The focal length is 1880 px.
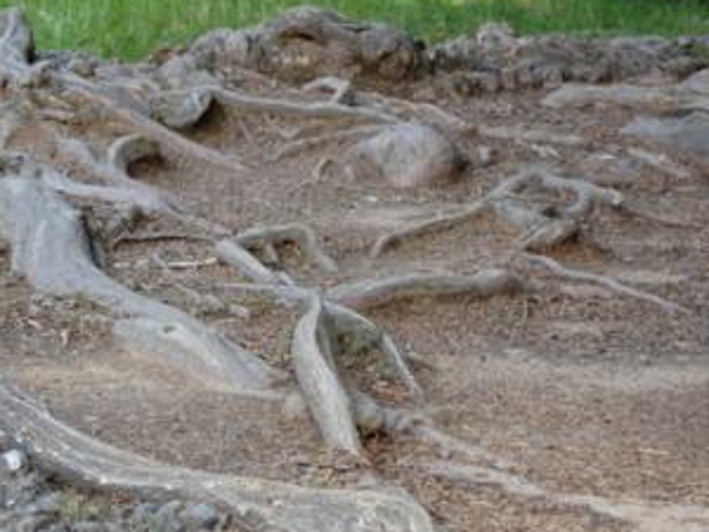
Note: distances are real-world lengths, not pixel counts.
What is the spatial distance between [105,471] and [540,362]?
176 cm

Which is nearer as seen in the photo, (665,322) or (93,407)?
(93,407)

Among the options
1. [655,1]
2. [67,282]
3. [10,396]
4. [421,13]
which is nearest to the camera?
[10,396]

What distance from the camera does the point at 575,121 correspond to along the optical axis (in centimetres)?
827

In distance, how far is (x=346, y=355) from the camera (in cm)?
489

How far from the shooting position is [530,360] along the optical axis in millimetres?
5238

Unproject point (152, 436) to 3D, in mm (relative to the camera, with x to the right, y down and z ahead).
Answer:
(-455, 385, 4231)

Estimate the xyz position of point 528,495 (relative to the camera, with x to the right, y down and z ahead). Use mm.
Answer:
(369, 490, 4075)

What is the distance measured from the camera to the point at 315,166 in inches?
289

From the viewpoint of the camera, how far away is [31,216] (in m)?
5.72

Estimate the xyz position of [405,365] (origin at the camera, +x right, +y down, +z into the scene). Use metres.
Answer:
(0.13, 0.26, 4.89)

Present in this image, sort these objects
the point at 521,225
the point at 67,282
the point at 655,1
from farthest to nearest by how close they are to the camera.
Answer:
the point at 655,1, the point at 521,225, the point at 67,282

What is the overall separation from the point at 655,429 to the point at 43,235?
1956 millimetres

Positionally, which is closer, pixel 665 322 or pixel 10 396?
pixel 10 396

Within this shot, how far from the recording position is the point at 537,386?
16.3 ft

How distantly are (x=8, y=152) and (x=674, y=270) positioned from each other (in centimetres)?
233

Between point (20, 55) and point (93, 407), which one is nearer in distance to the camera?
point (93, 407)

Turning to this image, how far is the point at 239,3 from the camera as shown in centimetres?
965

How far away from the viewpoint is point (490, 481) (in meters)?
4.16

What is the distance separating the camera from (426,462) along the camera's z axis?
4284mm

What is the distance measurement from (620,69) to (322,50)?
5.02 ft

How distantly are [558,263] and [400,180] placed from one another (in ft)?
3.82

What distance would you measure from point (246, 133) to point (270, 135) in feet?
0.32
